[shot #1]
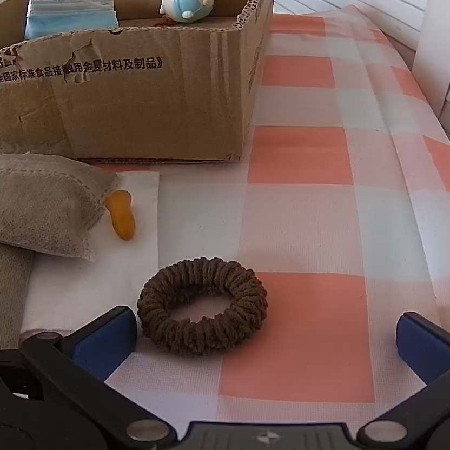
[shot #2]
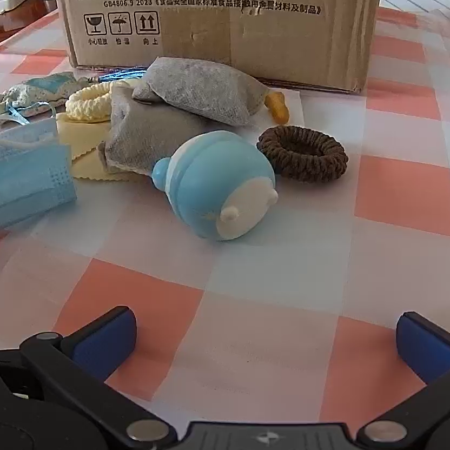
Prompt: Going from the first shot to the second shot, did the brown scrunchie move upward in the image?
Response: Yes.

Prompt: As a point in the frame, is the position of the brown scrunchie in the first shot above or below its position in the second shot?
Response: Below.

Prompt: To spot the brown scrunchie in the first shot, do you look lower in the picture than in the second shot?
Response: Yes.

